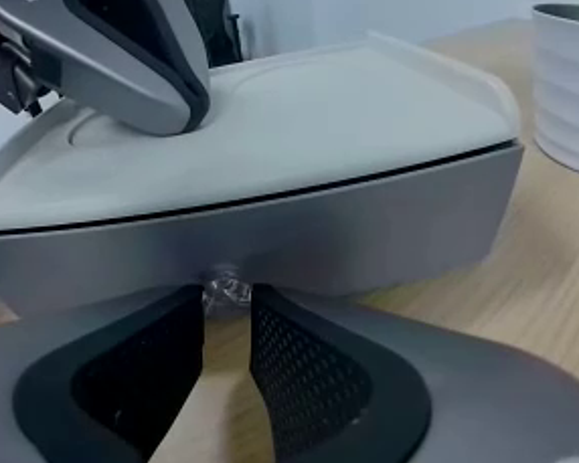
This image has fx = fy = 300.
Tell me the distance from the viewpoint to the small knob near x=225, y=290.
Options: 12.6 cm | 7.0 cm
12.6 cm

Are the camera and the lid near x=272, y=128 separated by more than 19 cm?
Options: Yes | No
No

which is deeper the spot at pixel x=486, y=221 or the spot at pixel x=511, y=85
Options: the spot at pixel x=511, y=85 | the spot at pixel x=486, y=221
the spot at pixel x=511, y=85

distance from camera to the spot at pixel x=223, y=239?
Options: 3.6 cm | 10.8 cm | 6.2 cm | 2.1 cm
10.8 cm

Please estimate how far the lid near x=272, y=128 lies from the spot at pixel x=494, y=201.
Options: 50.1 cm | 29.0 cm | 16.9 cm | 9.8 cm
9.8 cm

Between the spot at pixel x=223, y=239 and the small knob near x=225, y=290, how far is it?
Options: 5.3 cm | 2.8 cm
2.8 cm

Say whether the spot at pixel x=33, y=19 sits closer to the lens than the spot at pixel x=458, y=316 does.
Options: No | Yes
Yes

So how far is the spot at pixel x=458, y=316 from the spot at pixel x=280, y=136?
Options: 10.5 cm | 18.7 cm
10.5 cm

